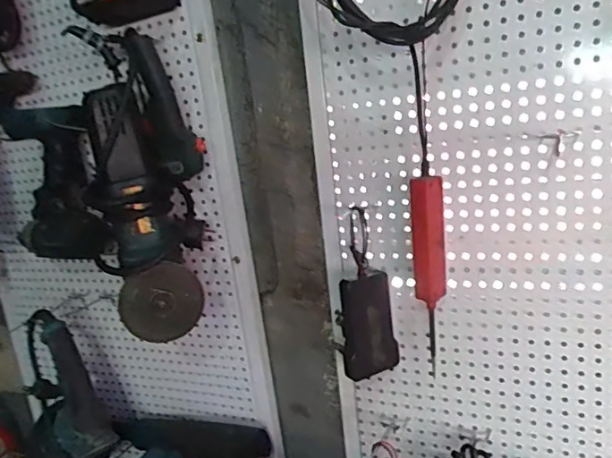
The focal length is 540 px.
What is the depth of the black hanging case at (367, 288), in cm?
61.3
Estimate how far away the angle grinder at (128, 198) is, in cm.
62.5
